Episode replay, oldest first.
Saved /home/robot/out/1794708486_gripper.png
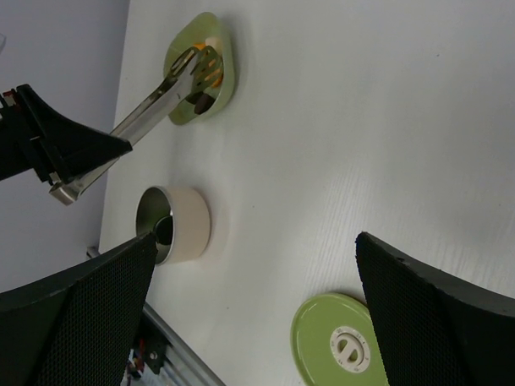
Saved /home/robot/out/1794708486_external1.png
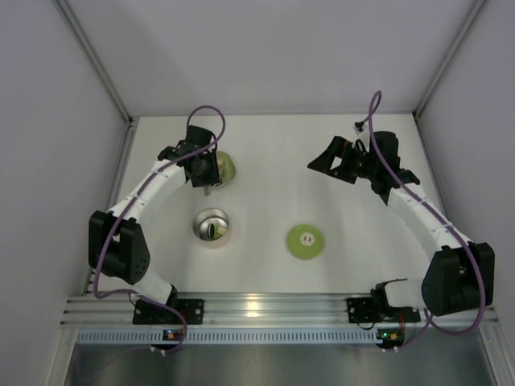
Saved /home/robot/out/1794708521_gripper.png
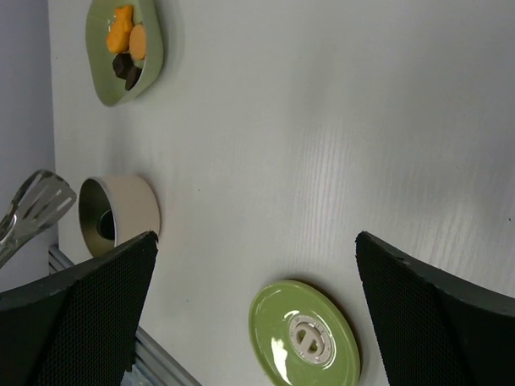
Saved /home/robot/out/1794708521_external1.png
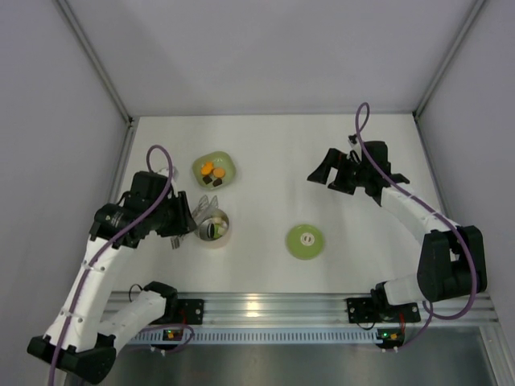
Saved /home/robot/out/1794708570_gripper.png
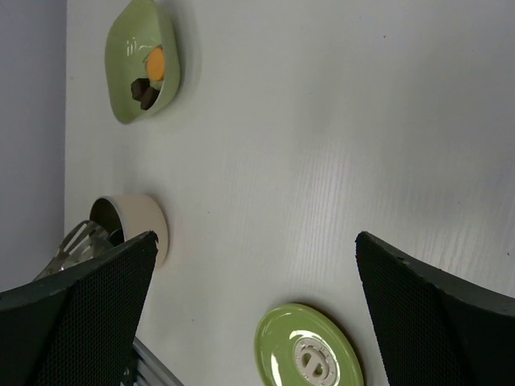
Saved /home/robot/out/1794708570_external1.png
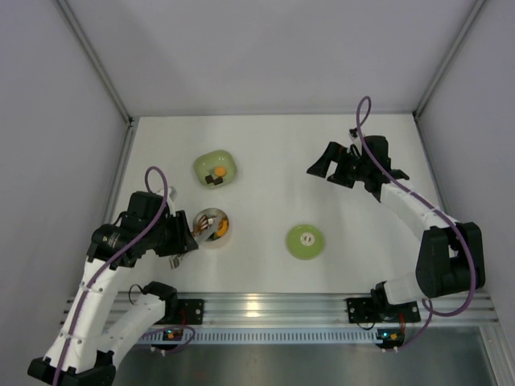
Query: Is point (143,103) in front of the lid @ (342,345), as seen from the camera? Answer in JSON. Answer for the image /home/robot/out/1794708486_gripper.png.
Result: {"estimate": false}
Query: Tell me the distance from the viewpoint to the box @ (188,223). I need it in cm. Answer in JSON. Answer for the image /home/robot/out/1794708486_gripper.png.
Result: {"estimate_cm": 44.9}
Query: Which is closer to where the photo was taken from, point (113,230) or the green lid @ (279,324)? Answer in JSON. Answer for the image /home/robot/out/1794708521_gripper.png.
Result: {"estimate": "green lid @ (279,324)"}
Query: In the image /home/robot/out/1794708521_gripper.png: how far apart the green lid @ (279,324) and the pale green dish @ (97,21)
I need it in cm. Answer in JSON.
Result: {"estimate_cm": 44.7}
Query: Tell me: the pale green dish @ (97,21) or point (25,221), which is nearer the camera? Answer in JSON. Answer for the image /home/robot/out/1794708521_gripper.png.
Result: {"estimate": "point (25,221)"}
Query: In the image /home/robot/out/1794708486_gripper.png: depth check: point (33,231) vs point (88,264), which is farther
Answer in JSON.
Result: {"estimate": "point (33,231)"}
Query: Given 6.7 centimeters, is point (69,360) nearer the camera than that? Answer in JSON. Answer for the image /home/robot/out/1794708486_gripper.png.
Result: {"estimate": false}
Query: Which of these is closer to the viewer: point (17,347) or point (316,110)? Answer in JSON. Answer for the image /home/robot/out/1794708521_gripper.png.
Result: {"estimate": "point (17,347)"}
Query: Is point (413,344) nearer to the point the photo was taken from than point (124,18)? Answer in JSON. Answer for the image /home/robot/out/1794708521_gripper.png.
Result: {"estimate": true}
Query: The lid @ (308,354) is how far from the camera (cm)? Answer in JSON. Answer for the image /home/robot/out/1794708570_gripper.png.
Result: {"estimate_cm": 29.8}
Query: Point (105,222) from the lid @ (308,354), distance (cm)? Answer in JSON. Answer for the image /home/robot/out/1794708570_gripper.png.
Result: {"estimate_cm": 33.8}
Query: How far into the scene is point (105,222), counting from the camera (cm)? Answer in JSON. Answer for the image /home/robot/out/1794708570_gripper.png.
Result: {"estimate_cm": 47.8}
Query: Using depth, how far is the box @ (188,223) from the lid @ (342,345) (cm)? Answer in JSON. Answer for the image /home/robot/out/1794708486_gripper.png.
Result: {"estimate_cm": 24.3}
